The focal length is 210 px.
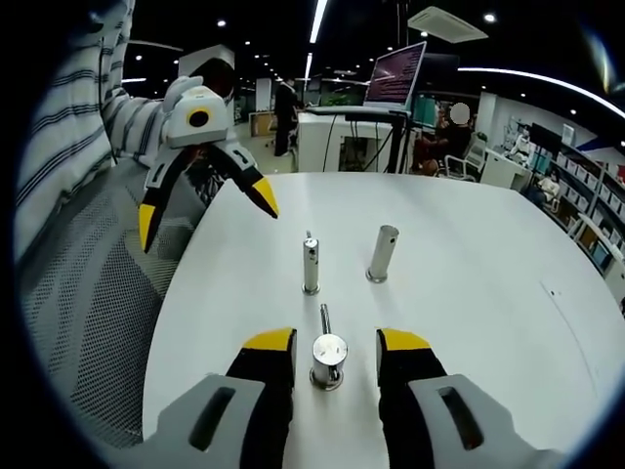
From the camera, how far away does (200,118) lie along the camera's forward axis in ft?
0.537

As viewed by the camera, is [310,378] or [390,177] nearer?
[310,378]

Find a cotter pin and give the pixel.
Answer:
(324, 317)

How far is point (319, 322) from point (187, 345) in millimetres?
133

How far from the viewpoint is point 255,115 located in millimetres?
4338

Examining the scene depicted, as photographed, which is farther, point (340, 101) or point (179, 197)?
point (340, 101)

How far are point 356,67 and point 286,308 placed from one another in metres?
5.991

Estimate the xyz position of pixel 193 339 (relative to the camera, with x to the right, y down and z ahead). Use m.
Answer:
(-0.126, 0.096, 0.151)

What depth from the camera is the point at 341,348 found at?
0.102 m

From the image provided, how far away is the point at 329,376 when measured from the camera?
10.8cm

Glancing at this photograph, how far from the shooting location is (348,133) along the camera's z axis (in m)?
1.751

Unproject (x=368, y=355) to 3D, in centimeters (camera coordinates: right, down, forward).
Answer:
(3.7, 10.1, 15.8)

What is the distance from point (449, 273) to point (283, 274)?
0.214 metres

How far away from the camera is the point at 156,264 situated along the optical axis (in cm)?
22.3

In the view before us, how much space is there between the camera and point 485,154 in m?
2.320

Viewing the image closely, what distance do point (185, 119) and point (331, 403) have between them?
11.70 inches

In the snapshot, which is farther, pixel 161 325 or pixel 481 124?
pixel 481 124

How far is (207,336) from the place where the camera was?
0.157 metres
